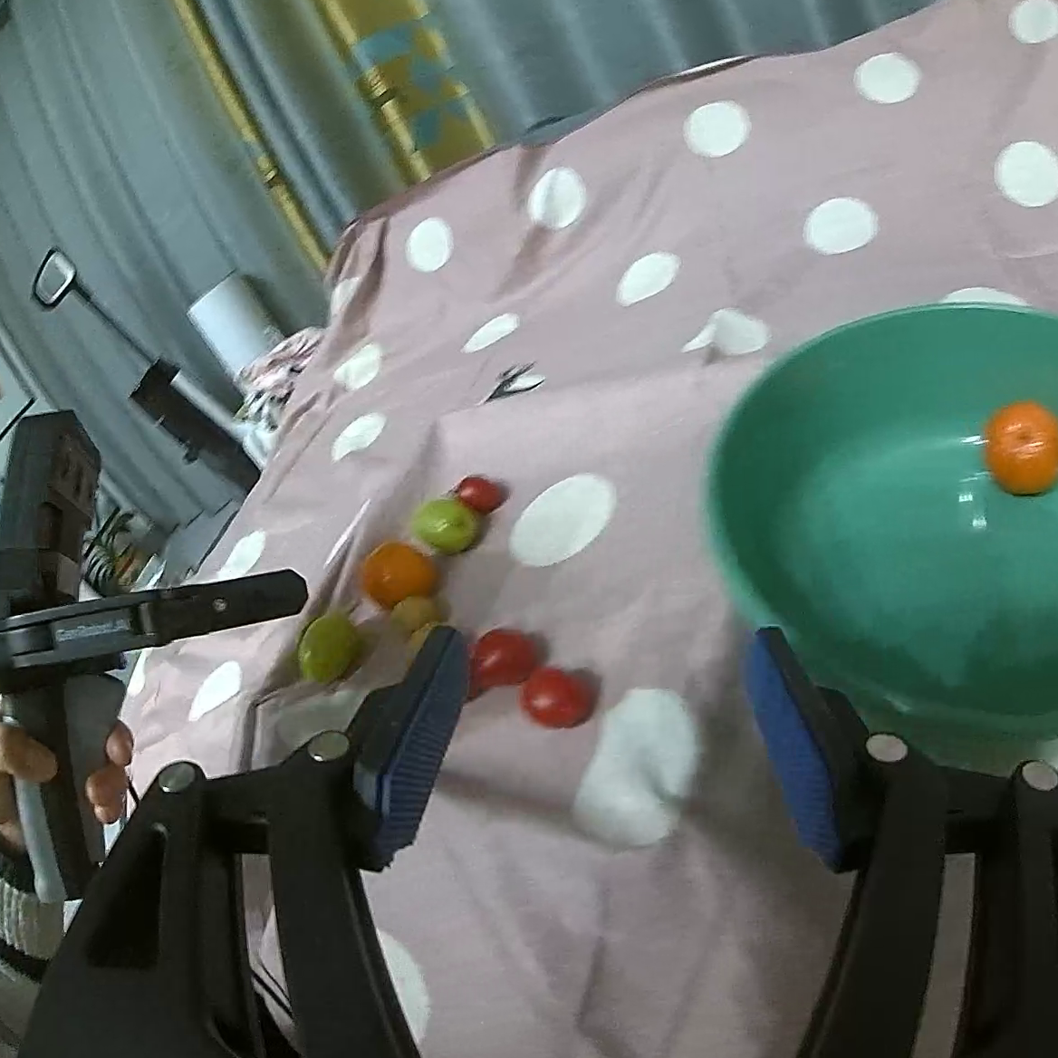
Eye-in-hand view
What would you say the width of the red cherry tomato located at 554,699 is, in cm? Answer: Roughly 3.0 cm.
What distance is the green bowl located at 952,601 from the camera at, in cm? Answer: It's roughly 20.0 cm from the lens.
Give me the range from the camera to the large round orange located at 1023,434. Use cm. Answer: Approximately 19.9 cm.
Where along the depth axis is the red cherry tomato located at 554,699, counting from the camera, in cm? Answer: About 22.5 cm.
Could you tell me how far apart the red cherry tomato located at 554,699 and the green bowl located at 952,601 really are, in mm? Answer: Around 175 mm, point to point.
